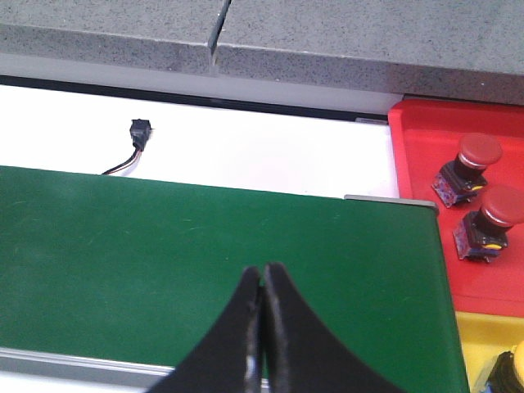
Sorting detections by x descending, would the red plastic tray at column 428, row 128 come before or after an object sitting exactly at the image centre? before
The yellow plastic tray at column 488, row 336 sits toward which compass direction, west or east, if this photo was taken with the camera level and looking north? east
